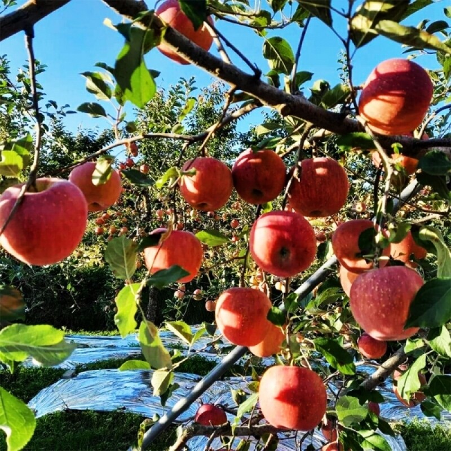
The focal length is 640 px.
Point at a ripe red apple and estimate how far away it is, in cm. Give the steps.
Location: (396, 97)
Edge pixels: (375, 131), (416, 63)
Size in pixels = sqrt((416 - 375)**2 + (131 - 63)**2) = 79 px
True size ~ 10.3 cm
Distance = focal length * true size / size in pixels = 640 * 10.3 / 79 = 83.4 cm
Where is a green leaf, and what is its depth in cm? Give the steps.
Location: (135, 68)
Edge pixels: (135, 105), (136, 27)
Size in pixels = sqrt((136 - 135)**2 + (105 - 27)**2) = 78 px
True size ~ 8.1 cm
Distance = focal length * true size / size in pixels = 640 * 8.1 / 78 = 66.5 cm
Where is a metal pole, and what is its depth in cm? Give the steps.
Location: (241, 349)
Edge pixels: (130, 449), (416, 182)
Size in pixels = sqrt((416 - 130)**2 + (449 - 182)**2) = 391 px
True size ~ 73.9 cm
Distance = focal length * true size / size in pixels = 640 * 73.9 / 391 = 121.0 cm
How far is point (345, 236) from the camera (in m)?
0.880
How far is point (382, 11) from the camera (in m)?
0.736
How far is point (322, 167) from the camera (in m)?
0.925
